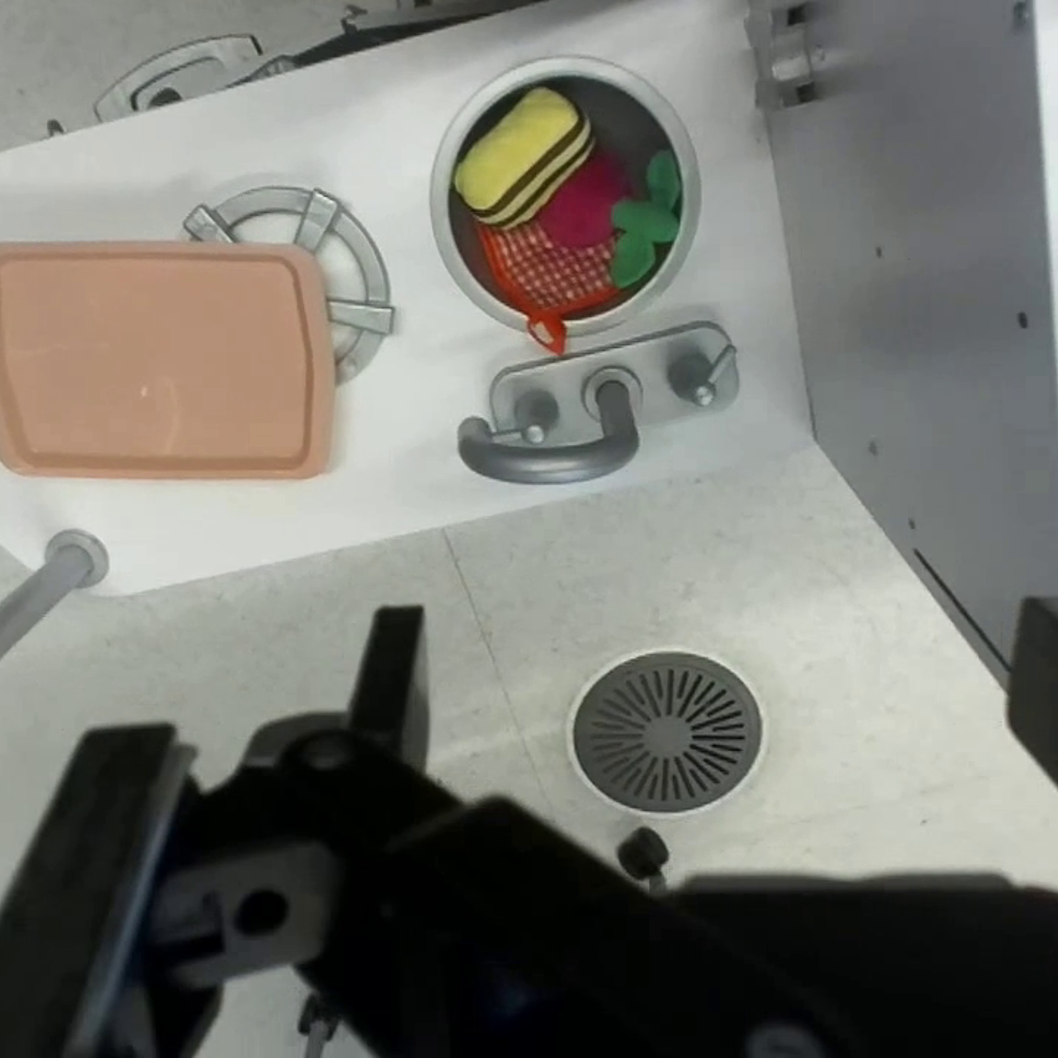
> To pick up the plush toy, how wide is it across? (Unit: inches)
2.1 inches
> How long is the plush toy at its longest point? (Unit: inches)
3.3 inches
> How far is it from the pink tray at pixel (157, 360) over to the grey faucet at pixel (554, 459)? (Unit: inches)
11.1 inches
